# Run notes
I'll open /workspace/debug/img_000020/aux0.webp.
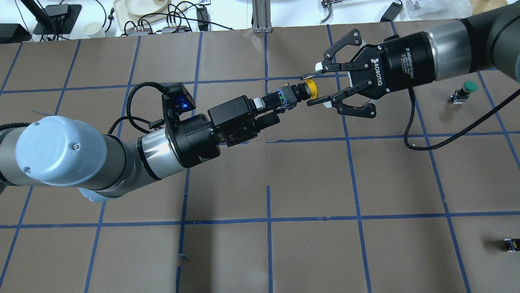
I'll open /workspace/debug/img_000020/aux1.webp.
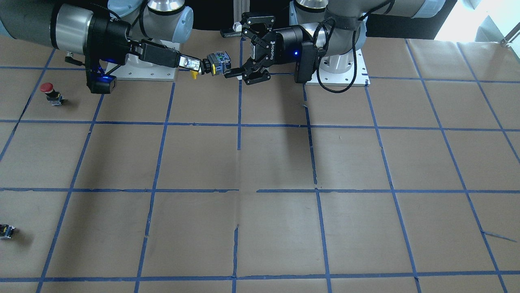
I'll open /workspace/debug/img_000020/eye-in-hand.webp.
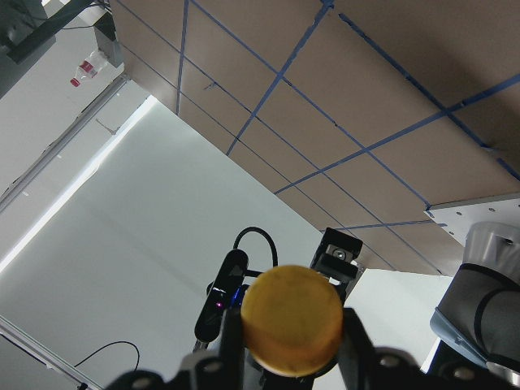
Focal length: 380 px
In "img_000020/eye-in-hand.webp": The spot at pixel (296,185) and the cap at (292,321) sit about 1.11 m from each other.
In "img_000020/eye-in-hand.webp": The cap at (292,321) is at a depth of 0.13 m.
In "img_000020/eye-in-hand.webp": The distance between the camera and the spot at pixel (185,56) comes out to 0.97 m.
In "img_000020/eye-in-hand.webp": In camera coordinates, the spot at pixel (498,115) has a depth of 0.52 m.
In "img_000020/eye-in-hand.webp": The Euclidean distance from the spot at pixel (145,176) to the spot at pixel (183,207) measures 0.32 m.
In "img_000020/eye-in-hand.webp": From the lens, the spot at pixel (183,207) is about 2.49 m away.
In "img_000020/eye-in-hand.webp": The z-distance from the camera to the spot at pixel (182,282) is 2.44 m.
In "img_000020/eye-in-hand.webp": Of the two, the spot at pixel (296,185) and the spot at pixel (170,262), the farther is the spot at pixel (170,262).
